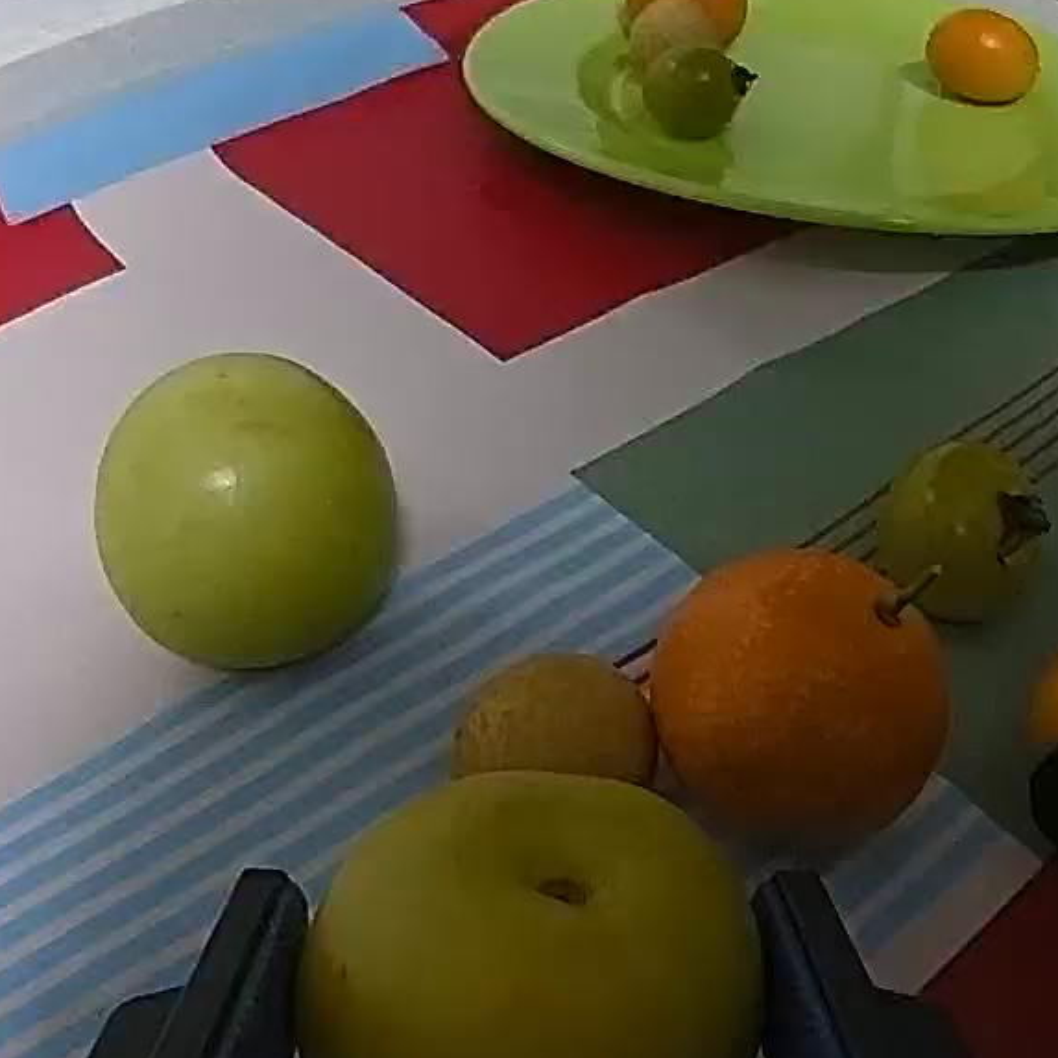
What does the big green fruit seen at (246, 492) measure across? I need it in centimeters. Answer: approx. 4.6 cm
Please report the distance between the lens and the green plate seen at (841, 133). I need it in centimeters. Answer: approx. 30.9 cm
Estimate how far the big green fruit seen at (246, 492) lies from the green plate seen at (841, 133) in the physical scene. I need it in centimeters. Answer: approx. 23.7 cm
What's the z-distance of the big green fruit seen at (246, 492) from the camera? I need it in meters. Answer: approx. 0.157 m
